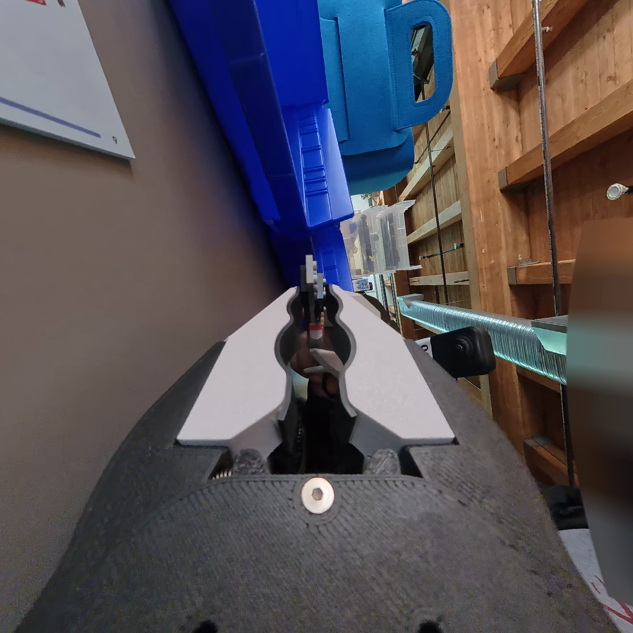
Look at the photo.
Depth-wise, the surface at (463, 288) exceeds the surface at (508, 297) by 134 cm.
The z-distance from the camera to the surface at (457, 75) is 336 cm.
The surface at (339, 308) appears at a camera distance of 11 cm.
The surface at (122, 184) has a depth from the camera of 10 cm.
Seen from the camera, the surface at (92, 140) lies at a depth of 9 cm.
The real-world distance between the surface at (92, 140) and the surface at (457, 75) is approximately 481 cm.
The vector from the surface at (339, 308) to the surface at (508, 297) has a length of 429 cm.
Looking through the camera, the surface at (24, 3) is about 7 cm away.
